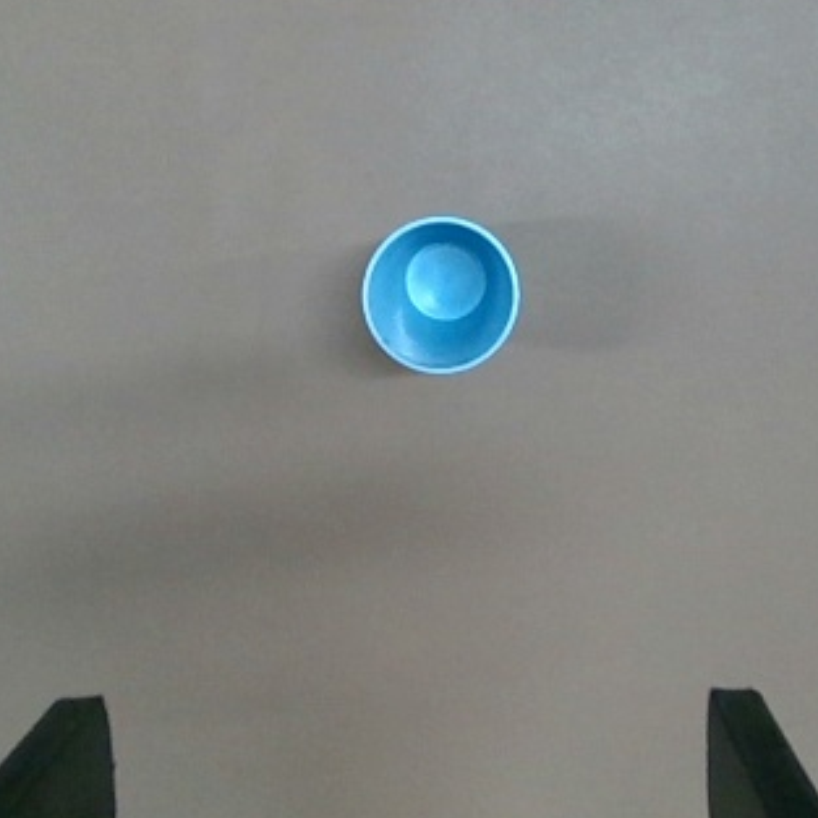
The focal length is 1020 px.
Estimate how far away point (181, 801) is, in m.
0.654
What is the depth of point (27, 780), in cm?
12.4
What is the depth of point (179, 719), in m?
0.646
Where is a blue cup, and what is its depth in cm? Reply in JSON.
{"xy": [445, 296], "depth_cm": 60.5}
